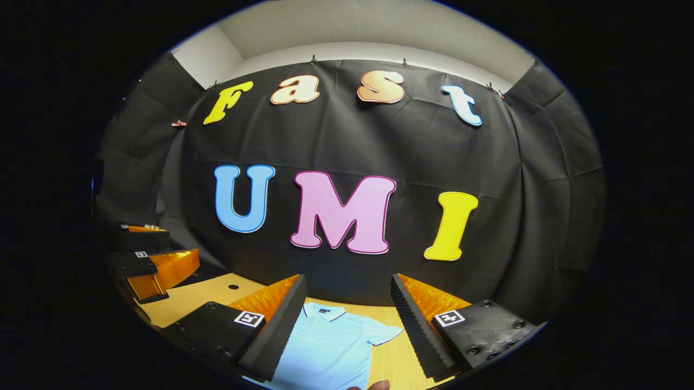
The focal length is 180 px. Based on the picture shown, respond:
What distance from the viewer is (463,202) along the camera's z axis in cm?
54.7

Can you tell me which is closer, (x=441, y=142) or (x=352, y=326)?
(x=352, y=326)

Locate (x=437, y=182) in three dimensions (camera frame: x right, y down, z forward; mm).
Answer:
(325, -73, 565)

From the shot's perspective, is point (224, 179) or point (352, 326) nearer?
point (352, 326)

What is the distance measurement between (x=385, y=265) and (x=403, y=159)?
1.471ft

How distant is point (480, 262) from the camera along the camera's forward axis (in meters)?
0.536

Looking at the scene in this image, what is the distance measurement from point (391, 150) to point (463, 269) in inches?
24.87

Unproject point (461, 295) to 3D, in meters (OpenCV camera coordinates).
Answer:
(0.526, 0.504, 0.551)

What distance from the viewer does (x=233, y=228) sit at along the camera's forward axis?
23.28 inches

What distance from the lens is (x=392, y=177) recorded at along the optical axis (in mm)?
585

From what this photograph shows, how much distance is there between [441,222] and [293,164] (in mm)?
595

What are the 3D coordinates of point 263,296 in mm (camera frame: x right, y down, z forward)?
(-60, 77, 93)

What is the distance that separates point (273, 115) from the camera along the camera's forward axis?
0.606 metres

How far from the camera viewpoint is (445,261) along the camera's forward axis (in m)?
0.567

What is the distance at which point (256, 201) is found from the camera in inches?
23.20

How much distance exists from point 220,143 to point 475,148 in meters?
1.092

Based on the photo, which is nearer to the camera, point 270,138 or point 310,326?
point 310,326

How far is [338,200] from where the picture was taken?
0.590 metres

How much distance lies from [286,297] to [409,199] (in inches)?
21.73

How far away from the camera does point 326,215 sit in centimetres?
59.1

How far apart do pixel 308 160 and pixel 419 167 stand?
1.320 ft
